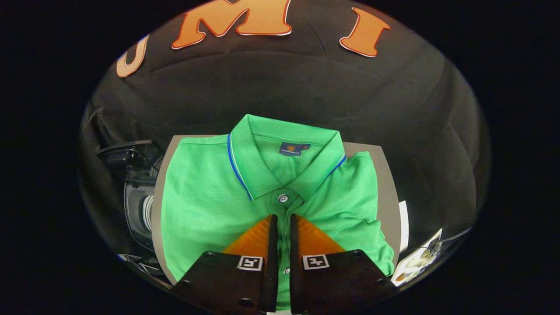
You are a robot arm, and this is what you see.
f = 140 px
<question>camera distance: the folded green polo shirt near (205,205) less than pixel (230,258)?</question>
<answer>No.</answer>
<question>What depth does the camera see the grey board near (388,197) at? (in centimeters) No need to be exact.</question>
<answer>Approx. 18 cm.</answer>
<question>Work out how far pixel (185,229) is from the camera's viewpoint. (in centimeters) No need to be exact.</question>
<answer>Approx. 10 cm.</answer>
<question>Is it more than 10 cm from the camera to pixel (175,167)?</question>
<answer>Yes.</answer>
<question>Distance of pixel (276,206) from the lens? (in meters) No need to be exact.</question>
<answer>Approx. 0.14 m.</answer>
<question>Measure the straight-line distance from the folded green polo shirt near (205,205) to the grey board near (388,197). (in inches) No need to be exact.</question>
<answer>Approx. 11 in.</answer>
